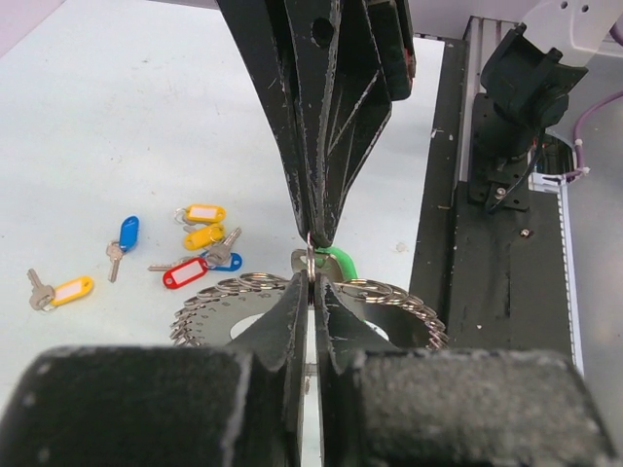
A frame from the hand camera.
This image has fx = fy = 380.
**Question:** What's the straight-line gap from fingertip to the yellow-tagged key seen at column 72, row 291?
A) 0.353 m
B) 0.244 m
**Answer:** A)

